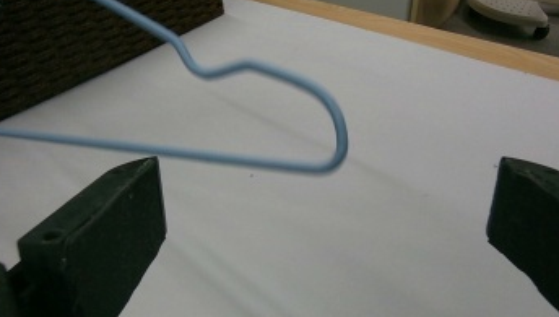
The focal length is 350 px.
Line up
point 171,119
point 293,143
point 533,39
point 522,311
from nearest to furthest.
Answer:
point 522,311
point 293,143
point 171,119
point 533,39

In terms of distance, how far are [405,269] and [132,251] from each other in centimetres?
18.9

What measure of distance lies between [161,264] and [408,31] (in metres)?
0.419

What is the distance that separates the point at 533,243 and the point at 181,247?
0.219m

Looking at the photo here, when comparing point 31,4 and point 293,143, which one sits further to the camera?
point 31,4

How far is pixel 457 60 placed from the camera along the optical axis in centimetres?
39.2

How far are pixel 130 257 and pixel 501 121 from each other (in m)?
0.338

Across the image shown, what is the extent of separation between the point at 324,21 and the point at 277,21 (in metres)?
0.069

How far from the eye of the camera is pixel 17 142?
0.357m

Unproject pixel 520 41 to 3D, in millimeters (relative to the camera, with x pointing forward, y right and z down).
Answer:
(1413, 1009, -489)

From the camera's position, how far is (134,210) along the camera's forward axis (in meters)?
0.081

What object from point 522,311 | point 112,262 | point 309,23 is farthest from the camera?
point 309,23

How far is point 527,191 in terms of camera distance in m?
0.080

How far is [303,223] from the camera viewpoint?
25.6 centimetres

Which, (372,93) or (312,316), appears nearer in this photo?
(312,316)

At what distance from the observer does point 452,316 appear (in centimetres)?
20.1

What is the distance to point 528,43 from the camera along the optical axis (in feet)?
4.592

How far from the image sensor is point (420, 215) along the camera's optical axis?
252mm

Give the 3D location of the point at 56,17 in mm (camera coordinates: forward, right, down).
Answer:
(381, -239, -152)

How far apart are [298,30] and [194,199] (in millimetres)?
303

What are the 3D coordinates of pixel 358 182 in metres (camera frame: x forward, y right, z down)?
(0.279, 0.063, 0.019)

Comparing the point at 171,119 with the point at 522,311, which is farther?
the point at 171,119

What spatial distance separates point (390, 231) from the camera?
0.245m
